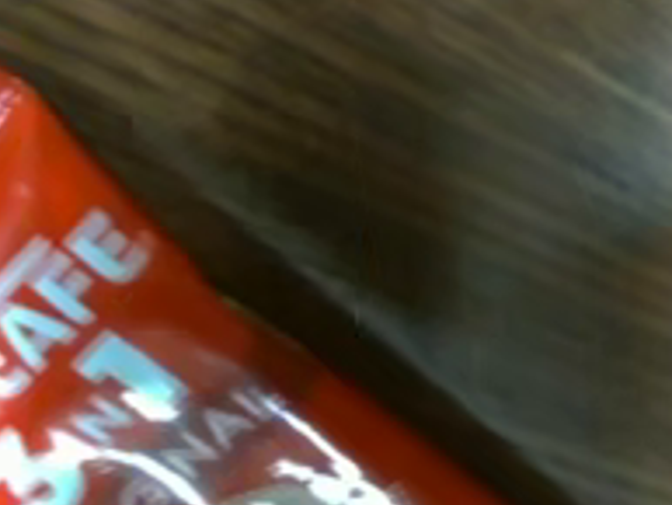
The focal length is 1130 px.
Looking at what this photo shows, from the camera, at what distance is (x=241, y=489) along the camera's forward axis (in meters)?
0.09

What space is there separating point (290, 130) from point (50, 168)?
2.1 centimetres

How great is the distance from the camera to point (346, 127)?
0.10 meters

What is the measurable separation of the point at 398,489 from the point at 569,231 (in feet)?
0.10

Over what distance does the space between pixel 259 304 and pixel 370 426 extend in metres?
0.01

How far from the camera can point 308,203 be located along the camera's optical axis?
0.10m

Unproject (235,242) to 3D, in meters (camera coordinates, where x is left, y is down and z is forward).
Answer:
(0.008, -0.001, 0.095)

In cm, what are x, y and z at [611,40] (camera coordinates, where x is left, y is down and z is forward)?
(-2.4, -1.9, 10.0)

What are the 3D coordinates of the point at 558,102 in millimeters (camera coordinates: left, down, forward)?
(-20, -13, 101)

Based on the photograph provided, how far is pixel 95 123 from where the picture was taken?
0.09m

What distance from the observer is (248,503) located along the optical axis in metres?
0.10

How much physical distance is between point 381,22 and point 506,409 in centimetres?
4.3

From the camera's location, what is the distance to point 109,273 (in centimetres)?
8.3

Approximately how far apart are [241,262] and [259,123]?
1.2 centimetres

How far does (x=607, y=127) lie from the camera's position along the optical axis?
0.340 feet

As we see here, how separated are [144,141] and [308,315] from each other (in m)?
0.02

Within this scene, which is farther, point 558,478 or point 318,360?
point 558,478

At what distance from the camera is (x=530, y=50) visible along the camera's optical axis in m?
0.10

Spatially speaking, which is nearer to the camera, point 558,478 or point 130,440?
point 130,440

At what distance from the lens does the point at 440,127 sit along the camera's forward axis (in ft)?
0.32
